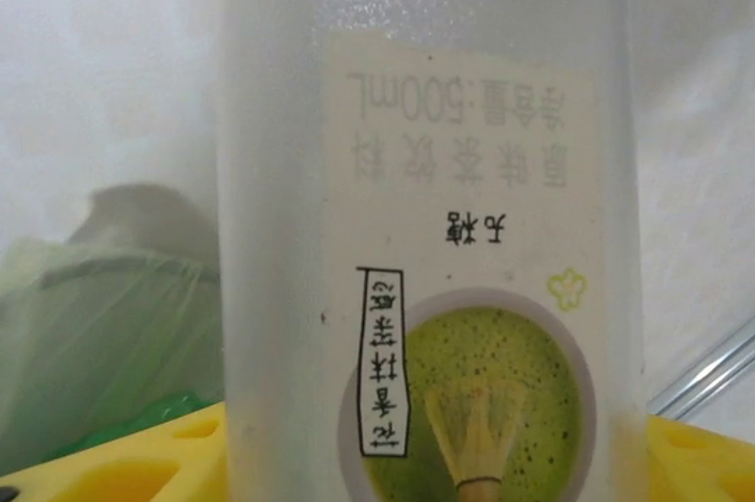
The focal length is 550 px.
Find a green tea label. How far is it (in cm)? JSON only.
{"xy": [469, 463], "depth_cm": 6.4}
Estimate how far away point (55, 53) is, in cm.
26.0
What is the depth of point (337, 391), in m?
0.065
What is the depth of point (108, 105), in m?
0.281
